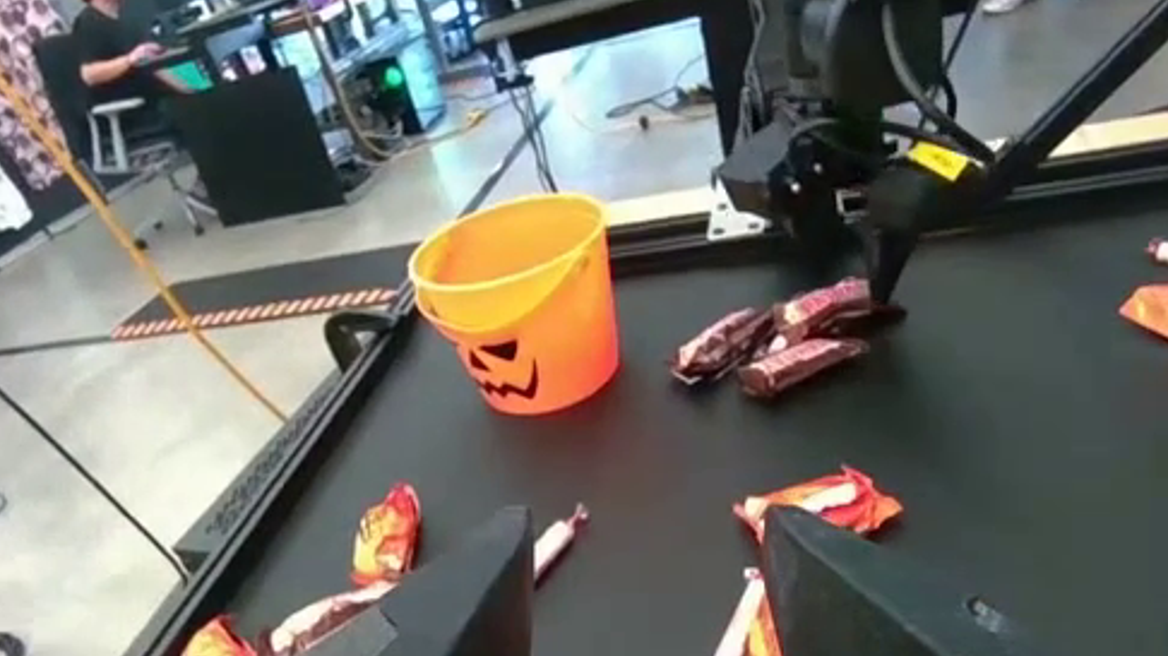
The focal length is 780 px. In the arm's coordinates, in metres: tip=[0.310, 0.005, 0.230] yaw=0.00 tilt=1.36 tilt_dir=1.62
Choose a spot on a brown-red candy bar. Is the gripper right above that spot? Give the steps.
Brown-red candy bar: at (789, 366)
Going straight down, the gripper lands: below the picture
Gap right in the picture: about 0.082 m
Gap up in the picture: about 0.365 m
Picture right, in the arm's axes = (cos(yaw), sin(yaw)) = (cos(0.00), sin(0.00)) = (1.000, 0.000)
Picture up, in the arm's axes = (-sin(yaw), cos(yaw)) = (0.000, 1.000)
Move = gap right * picture right + gap up * picture up = 0.082 * (1.000, 0.000) + 0.365 * (0.000, 1.000) = (0.082, 0.365) m
Target = tip + move = (0.310, 0.005) + (0.082, 0.365) = (0.392, 0.370) m
Distance to move = sqrt(0.082^2 + 0.365^2) = 0.374 m
Lined up (within 0.02 m)? 0.374 >= 0.02, so no
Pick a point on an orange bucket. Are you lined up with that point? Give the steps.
Orange bucket: at (520, 323)
Going straight down, the gripper lands: below the picture
Gap right in the picture: about -0.084 m
Gap up in the picture: about 0.387 m
Picture right, in the arm's axes = (cos(yaw), sin(yaw)) = (cos(0.00), sin(0.00)) = (1.000, 0.000)
Picture up, in the arm's axes = (-sin(yaw), cos(yaw)) = (0.000, 1.000)
Move = gap right * picture right + gap up * picture up = -0.084 * (1.000, 0.000) + 0.387 * (0.000, 1.000) = (-0.084, 0.387) m
Target = tip + move = (0.310, 0.005) + (-0.084, 0.387) = (0.226, 0.392) m
Distance to move = sqrt((-0.084)^2 + 0.387^2) = 0.396 m
Lined up (within 0.02 m)? 0.396 >= 0.02, so no
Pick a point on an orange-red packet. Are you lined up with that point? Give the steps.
Orange-red packet: at (842, 496)
Going straight down, the gripper lands: below the picture
Gap right in the picture: about 0.080 m
Gap up in the picture: about 0.238 m
Picture right, in the arm's axes = (cos(yaw), sin(yaw)) = (cos(0.00), sin(0.00)) = (1.000, 0.000)
Picture up, in the arm's axes = (-sin(yaw), cos(yaw)) = (0.000, 1.000)
Move = gap right * picture right + gap up * picture up = 0.080 * (1.000, 0.000) + 0.238 * (0.000, 1.000) = (0.080, 0.238) m
Target = tip + move = (0.310, 0.005) + (0.080, 0.238) = (0.390, 0.243) m
Distance to move = sqrt(0.080^2 + 0.238^2) = 0.251 m
Lined up (within 0.02 m)? 0.251 >= 0.02, so no
